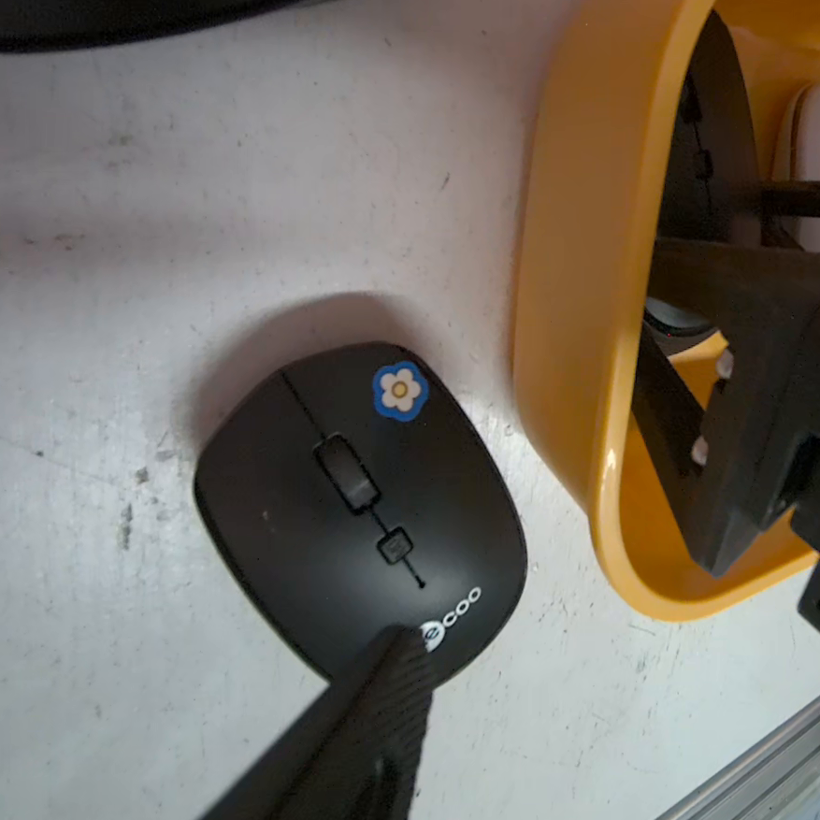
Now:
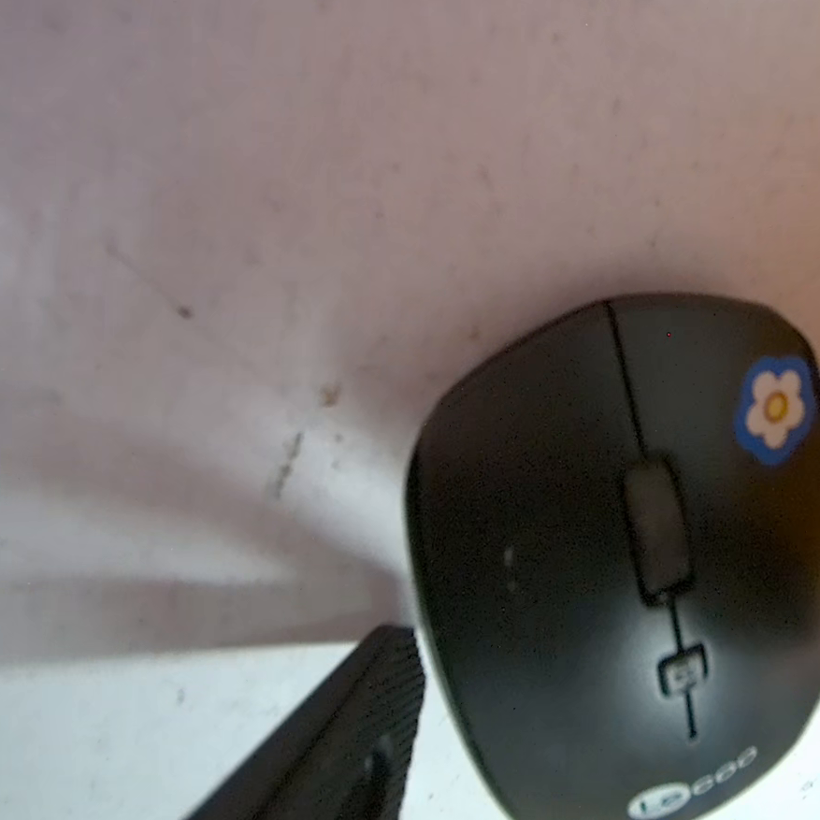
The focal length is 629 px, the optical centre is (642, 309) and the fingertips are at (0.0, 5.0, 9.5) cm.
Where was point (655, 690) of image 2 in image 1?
[382, 562]
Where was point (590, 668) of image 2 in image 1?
[336, 561]
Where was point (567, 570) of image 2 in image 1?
[302, 511]
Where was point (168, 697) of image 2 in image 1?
[89, 715]
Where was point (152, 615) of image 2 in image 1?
[64, 653]
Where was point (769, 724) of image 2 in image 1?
[476, 568]
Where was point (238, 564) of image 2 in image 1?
[113, 598]
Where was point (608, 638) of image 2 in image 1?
[339, 540]
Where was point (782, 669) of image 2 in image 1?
[461, 529]
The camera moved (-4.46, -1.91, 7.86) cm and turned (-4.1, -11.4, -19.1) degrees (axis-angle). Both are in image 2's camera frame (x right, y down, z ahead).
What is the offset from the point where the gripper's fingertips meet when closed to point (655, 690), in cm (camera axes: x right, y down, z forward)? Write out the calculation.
In image 1: (382, 562)
Lens distortion: small
Without the rotation = (382, 562) rotated by (4.1, 11.4, 19.1) degrees = (467, 427)
Shift in y = 427 - 690 = -263 px
Pixels from centre = 427 - 309 = 118 px
Depth = (focal length × move down - pixels from centre × move ahead) / shift = (629 × (-1.91) - 118 × 7.86) / (-263) = (-1201.39 - 927.48) / (-263) = -2128.87 / (-263) = 8.1 cm
Right of the camera ≈ 0.2 cm
Down from the camera ≈ 4.6 cm
Offset = (right, down, depth) - fingertips = (0.2, 4.6, 8.1) - (0.0, 5.0, 9.5) = (0.2, -0.4, -1.4) cm
Between the fingers? maybe
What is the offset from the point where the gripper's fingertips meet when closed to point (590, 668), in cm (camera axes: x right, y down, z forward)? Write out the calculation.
In image 1: (336, 561)
Lens distortion: small
Without the rotation = (336, 561) rotated by (4.1, 11.4, 19.1) degrees = (431, 411)
Shift in y = 411 - 668 = -257 px
Pixels from centre = 411 - 309 = 102 px
Depth = (focal length × move down - pixels from centre × move ahead) / shift = (629 × (-1.91) - 102 × 7.86) / (-257) = (-1201.39 - 801.72) / (-257) = -2003.11 / (-257) = 7.8 cm
Right of the camera ≈ -0.7 cm
Down from the camera ≈ 4.2 cm
Offset = (right, down, depth) - fingertips = (-0.7, 4.2, 7.8) - (0.0, 5.0, 9.5) = (-0.7, -0.8, -1.7) cm
Between the fingers? maybe
